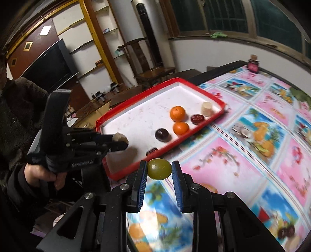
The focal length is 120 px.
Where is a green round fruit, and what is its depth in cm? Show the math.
Position in the image: (159, 168)
Edge pixels: (159, 158), (159, 180)
Size in pixels = 180 − 158 = 22 px
Physical size ≈ 2.3 cm
Depth = focal length × physical size ÷ size in pixels = 120 × 2.3 ÷ 22 = 12.5 cm
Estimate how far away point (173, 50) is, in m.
1.72
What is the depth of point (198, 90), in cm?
30.9
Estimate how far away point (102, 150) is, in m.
0.17
